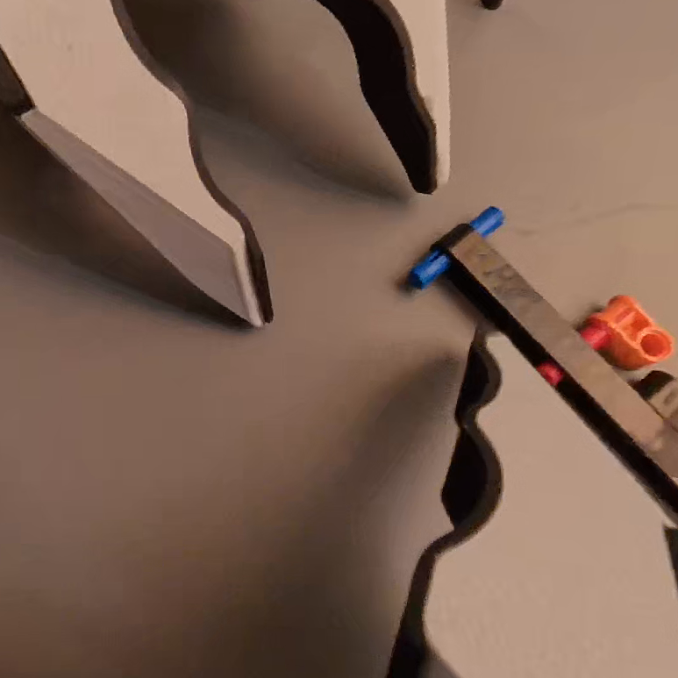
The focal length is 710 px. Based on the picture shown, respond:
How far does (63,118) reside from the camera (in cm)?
10.8

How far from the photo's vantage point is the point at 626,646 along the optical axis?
0.254ft

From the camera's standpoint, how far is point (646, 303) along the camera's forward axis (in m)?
0.174

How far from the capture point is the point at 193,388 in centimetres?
14.7

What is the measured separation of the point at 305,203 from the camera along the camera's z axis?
16.5 centimetres

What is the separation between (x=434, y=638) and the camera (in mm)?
73

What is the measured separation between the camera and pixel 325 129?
17.2 centimetres

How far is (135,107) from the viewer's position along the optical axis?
0.374 ft

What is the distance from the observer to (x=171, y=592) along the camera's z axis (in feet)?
0.440
